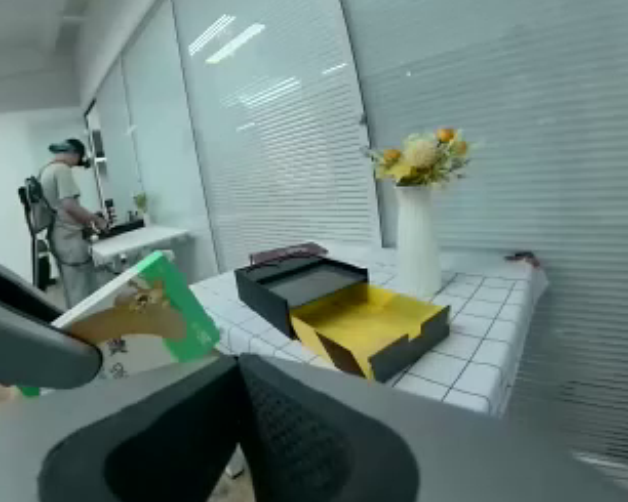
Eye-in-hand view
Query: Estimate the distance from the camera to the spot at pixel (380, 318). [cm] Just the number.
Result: 61
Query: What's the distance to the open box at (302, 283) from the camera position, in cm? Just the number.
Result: 68
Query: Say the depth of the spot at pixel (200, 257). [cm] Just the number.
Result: 194
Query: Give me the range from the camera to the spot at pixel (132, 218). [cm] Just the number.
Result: 246
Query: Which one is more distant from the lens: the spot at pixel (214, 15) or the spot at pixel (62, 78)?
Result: spot at pixel (62, 78)
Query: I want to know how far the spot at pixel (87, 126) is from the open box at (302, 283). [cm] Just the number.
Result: 423
